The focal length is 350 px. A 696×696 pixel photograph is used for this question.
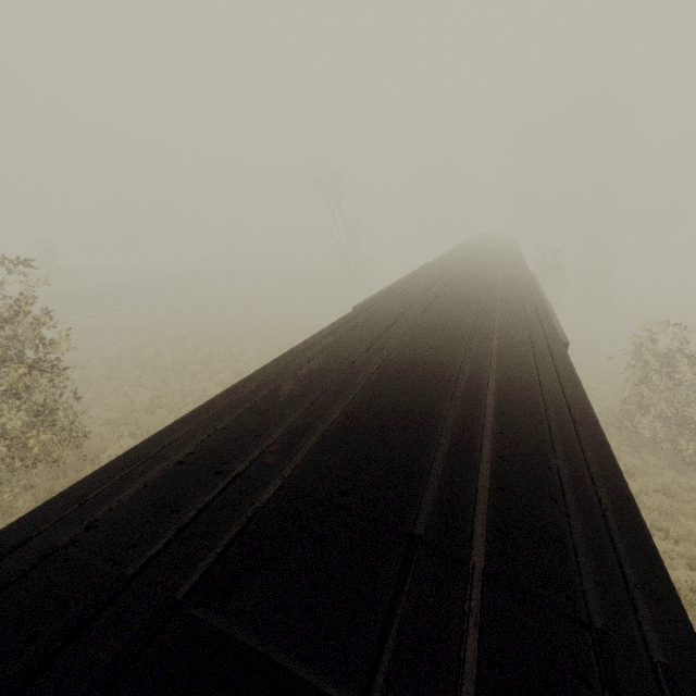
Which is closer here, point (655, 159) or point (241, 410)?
point (241, 410)

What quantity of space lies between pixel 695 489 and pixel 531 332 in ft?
31.9

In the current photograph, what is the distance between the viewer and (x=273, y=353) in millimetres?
17734

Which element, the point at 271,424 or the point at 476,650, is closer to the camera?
the point at 476,650

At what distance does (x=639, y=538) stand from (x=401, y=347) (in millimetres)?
2653

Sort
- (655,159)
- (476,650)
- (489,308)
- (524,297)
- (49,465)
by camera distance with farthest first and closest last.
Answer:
1. (655,159)
2. (49,465)
3. (524,297)
4. (489,308)
5. (476,650)

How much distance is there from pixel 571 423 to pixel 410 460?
1846mm

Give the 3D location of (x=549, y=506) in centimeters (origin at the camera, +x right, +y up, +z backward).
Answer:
(126, -99, -217)

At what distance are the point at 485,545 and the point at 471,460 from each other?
0.66 m

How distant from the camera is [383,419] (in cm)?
274

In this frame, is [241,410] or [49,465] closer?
[241,410]

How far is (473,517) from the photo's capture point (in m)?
1.97

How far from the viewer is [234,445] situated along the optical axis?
8.18 ft

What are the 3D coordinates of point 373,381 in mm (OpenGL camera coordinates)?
(247, -320, -3357)

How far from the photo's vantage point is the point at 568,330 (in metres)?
24.2

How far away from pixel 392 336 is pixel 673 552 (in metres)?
9.27

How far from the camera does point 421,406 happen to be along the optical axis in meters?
2.96

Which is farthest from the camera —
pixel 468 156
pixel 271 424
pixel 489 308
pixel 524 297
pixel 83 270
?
pixel 468 156

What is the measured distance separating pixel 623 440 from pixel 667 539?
500 cm

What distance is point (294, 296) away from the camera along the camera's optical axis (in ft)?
88.4
